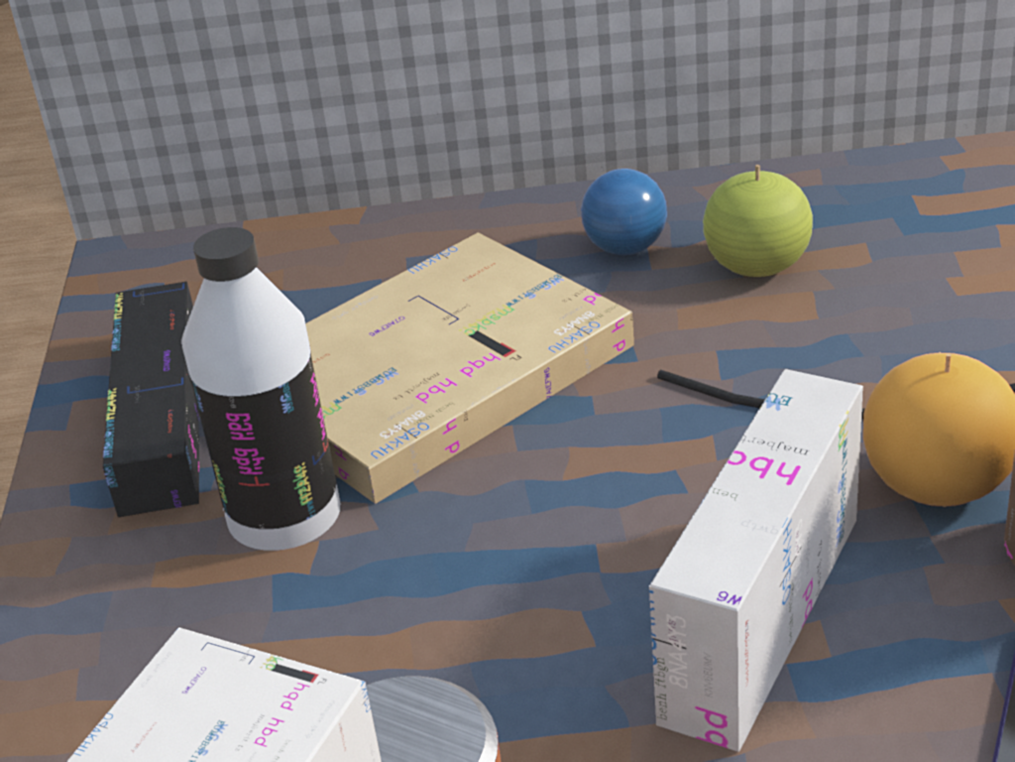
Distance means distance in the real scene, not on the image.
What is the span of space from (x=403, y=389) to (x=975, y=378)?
319 millimetres

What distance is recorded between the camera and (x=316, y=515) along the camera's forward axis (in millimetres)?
872

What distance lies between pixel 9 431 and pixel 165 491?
156.7 cm

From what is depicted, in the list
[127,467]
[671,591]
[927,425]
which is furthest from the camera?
[127,467]

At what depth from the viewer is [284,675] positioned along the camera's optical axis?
1.690 ft

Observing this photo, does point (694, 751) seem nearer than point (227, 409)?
Yes

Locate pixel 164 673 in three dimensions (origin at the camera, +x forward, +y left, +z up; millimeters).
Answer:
(521, 110, -94)

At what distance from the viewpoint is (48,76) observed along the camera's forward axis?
1.136m

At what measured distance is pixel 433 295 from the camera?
40.00 inches

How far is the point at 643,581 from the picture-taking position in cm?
82.8

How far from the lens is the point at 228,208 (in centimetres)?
120.8

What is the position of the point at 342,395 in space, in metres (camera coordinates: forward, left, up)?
(0.938, 0.095, -0.008)

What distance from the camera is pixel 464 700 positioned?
0.625 m

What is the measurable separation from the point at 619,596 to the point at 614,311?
22.2 cm

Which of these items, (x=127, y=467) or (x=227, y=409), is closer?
(x=227, y=409)

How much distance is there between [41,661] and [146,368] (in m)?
0.204

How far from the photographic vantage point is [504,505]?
88.6 centimetres
